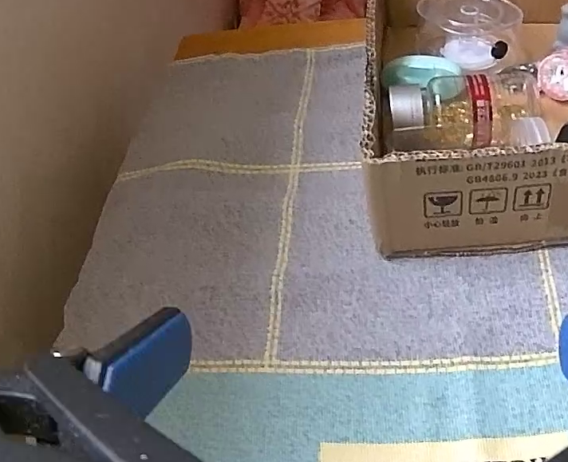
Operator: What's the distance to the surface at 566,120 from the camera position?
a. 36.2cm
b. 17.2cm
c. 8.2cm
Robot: a.
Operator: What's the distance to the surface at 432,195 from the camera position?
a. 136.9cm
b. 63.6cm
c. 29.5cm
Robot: c.
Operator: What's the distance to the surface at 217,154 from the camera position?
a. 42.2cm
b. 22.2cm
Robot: a.
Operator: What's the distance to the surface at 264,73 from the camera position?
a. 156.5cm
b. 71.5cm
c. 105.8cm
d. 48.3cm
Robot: d.
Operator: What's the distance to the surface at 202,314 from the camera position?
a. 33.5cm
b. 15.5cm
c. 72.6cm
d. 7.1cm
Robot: a.
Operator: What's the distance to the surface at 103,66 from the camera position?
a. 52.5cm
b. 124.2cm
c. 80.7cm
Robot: a.
